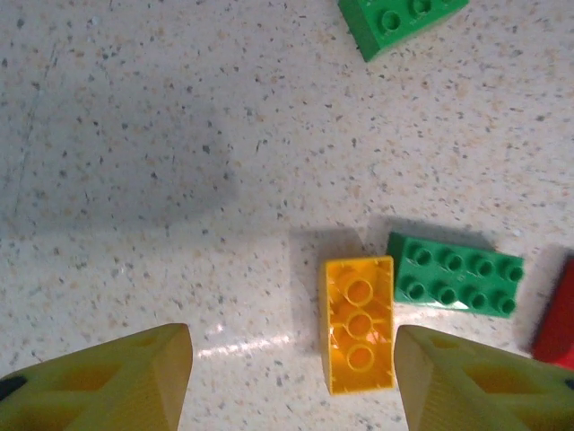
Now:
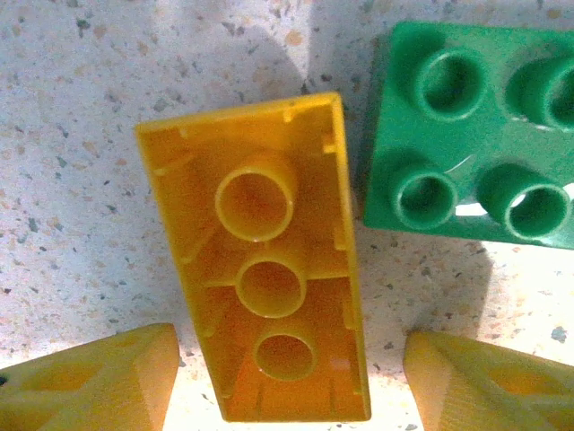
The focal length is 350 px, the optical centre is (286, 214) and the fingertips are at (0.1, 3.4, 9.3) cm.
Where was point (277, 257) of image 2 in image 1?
[364, 313]
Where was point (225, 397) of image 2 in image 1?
[333, 380]
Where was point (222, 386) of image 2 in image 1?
[333, 374]
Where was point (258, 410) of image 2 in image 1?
[348, 386]
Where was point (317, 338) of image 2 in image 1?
[374, 348]
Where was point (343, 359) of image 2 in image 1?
[383, 357]
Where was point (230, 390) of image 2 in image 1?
[333, 378]
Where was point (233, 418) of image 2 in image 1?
[337, 390]
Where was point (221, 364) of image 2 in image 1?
[334, 362]
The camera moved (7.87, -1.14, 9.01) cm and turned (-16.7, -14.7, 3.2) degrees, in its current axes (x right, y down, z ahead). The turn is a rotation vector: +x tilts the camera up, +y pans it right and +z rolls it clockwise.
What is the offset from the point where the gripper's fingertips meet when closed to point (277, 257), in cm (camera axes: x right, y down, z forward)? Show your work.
Same point in image 1: (364, 313)
Lens distortion: small
Corrected for the turn = (364, 313) rotated by (16.7, 14.7, -3.2) degrees = (465, 205)
Disparity in x = 465 - 277 = 188 px
Pixels from centre = 465 - 286 = 179 px
Depth = (focal length × move right - pixels from centre × move ahead) / disparity = (350 × 7.87 - 179 × 9.01) / 188 = (2754.5 - 1612.79) / 188 = 1141.71 / 188 = 6.1 cm
Right of the camera = (x - centre x) × depth / focal length = (277 - 286) × 6.1 / 350 = -0.2 cm
Down from the camera = (y - centre y) × depth / focal length = (257 - 214) × 6.1 / 350 = 0.7 cm
Offset = (right, down, depth) - fingertips = (-0.2, 0.7, 6.1) - (0.1, 3.4, 9.3) = (-0.3, -2.7, -3.2) cm
Between the fingers? no
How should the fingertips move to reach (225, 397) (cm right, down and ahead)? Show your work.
Same point in image 1: (333, 380)
Lens distortion: small
Corrected for the turn = (333, 380) rotated by (16.7, 14.7, -3.2) degrees = (428, 269)
Disparity in x = 428 - 225 = 203 px
Pixels from centre = 428 - 286 = 142 px
Depth = (focal length × move right - pixels from centre × move ahead) / disparity = (350 × 7.87 - 142 × 9.01) / 203 = (2754.5 - 1279.42) / 203 = 1475.08 / 203 = 7.3 cm
Right of the camera = (x - centre x) × depth / focal length = (225 - 286) × 7.3 / 350 = -1.3 cm
Down from the camera = (y - centre y) × depth / focal length = (397 - 214) × 7.3 / 350 = 3.8 cm
Offset = (right, down, depth) - fingertips = (-1.3, 3.8, 7.3) - (0.1, 3.4, 9.3) = (-1.4, 0.4, -2.0) cm
Between the fingers? yes
